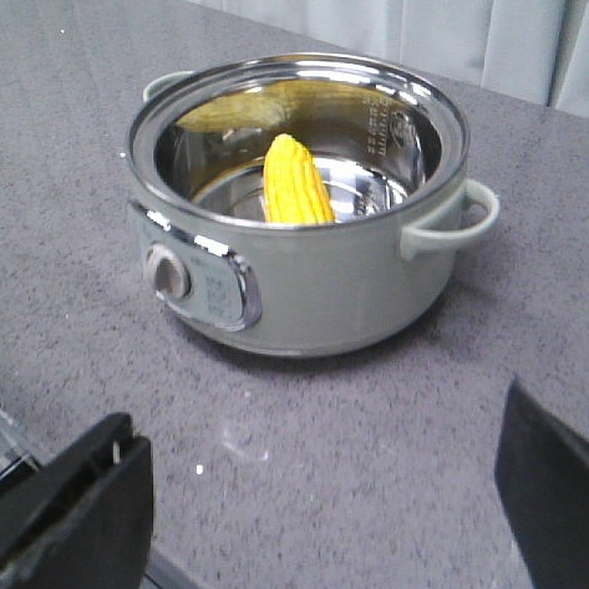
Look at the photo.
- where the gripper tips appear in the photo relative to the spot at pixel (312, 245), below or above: Below.
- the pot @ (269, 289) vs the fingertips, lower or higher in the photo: Higher.
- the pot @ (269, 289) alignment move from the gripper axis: Left by 1.1 in, down by 2.5 in.
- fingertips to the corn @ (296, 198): 13.3 in.
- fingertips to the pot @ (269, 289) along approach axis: 9.9 in.
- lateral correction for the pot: Left.
